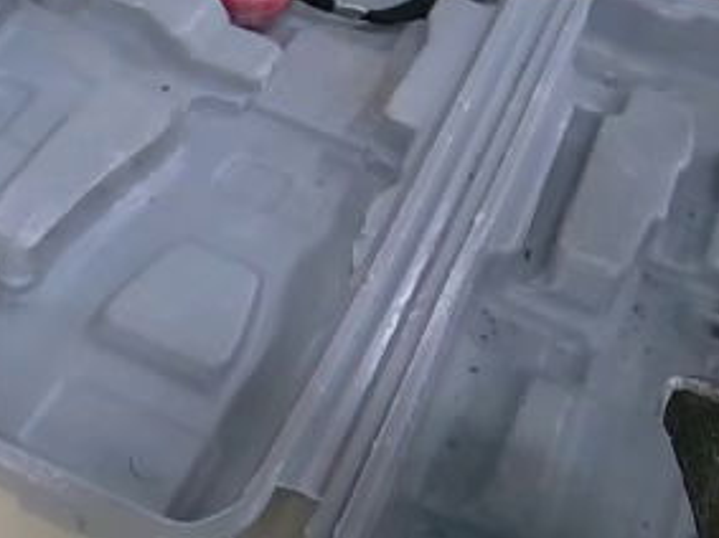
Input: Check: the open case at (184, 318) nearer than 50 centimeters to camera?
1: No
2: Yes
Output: 2: Yes
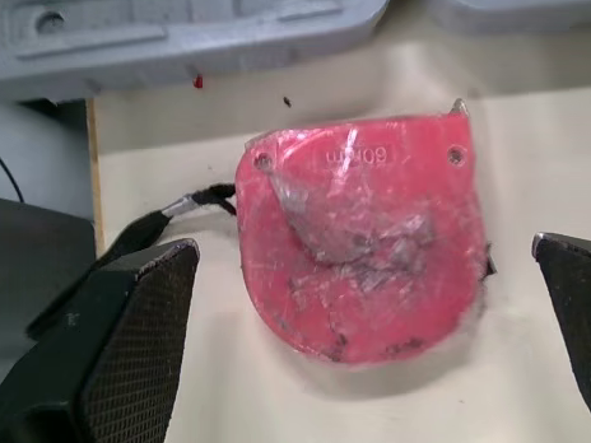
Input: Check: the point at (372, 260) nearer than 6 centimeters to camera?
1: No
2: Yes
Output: 1: No
